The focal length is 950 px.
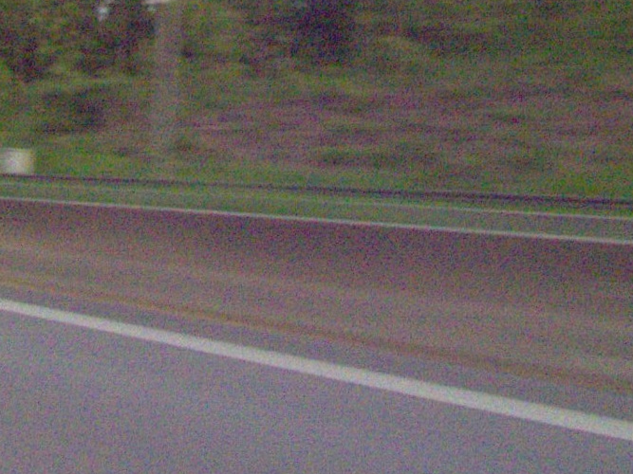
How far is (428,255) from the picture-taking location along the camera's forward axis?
644cm

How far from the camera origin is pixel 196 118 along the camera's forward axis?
4544 cm

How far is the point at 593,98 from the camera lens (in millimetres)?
33674

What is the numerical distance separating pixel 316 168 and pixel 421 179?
5.30m

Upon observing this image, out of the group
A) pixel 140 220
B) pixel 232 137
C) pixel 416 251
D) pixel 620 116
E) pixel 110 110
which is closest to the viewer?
pixel 416 251

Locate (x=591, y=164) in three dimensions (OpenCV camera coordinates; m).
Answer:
(8.45, -2.23, 29.69)

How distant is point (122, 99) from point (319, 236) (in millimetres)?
43254

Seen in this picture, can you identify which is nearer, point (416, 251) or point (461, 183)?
point (416, 251)

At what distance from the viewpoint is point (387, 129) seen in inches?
1496

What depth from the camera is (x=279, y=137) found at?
4037 centimetres

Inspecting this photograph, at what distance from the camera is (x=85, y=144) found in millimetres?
45877

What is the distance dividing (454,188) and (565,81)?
735cm

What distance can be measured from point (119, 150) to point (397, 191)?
17320mm

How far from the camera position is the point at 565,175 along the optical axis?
2969cm

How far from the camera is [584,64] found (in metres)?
34.9

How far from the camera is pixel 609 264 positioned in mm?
5745

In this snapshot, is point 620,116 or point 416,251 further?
point 620,116

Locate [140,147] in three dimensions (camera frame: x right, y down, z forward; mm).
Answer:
(-8393, -4177, 44594)

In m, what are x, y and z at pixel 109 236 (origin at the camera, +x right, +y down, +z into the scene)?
(-1.89, -0.01, 8.58)

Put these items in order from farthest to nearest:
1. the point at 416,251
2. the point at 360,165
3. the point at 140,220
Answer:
the point at 360,165 > the point at 140,220 > the point at 416,251

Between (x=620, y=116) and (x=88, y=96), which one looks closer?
(x=620, y=116)

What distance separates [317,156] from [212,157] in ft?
18.8

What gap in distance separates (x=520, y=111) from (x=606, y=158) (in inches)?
233
